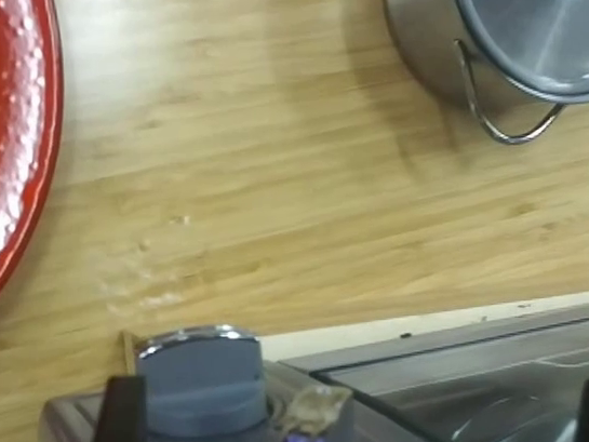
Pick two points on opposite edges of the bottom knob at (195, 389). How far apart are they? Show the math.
Real span ≈ 2.7 cm
Edges: (190, 328), (200, 436)
Apparent span = √((200 − 190)² + (436 − 328)²) = 108 px
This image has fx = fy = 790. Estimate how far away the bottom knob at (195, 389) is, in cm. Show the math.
Distance = focal length × real span ÷ apparent span = 790 × 2.7 ÷ 108 = 19.8 cm
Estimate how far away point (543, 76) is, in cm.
30.9
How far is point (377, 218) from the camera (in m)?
0.35
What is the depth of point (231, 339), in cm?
20.1
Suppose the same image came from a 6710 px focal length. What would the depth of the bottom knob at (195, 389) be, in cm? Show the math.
Distance = focal length × real span ÷ apparent span = 6710 × 2.7 ÷ 108 = 167.8 cm
